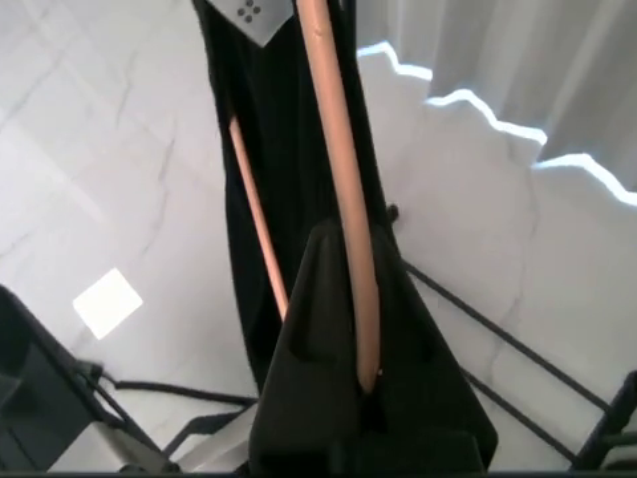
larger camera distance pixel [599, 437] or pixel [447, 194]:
pixel [447, 194]
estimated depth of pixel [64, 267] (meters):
1.3
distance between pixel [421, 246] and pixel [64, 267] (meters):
1.1
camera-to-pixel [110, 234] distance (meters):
1.3
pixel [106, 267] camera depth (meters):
1.3
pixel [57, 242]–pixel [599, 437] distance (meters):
1.6
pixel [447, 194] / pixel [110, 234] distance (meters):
1.1
